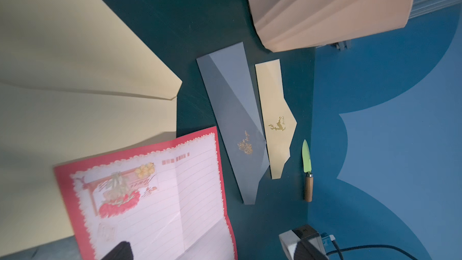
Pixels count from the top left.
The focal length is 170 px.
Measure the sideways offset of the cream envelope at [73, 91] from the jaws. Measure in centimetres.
Left by 9 cm
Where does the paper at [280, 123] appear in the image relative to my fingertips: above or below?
Above
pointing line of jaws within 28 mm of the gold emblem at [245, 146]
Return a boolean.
False
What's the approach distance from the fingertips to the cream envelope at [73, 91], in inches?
2 in
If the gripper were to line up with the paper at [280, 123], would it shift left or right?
Right
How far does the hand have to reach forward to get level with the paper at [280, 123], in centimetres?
24 cm
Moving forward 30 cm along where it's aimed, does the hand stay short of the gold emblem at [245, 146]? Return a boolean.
False
